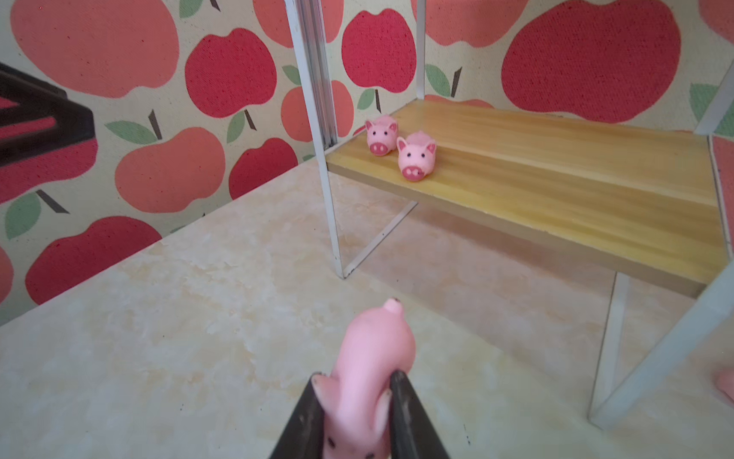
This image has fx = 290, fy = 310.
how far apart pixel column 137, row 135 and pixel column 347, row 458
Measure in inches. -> Approx. 22.5 inches
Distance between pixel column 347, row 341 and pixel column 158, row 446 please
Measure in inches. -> Approx. 11.3 inches
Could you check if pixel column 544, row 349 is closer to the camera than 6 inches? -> No
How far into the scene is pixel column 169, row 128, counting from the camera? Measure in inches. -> Approx. 19.3 inches
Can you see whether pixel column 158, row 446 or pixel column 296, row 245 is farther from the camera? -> Pixel column 296, row 245
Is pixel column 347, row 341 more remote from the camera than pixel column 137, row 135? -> No
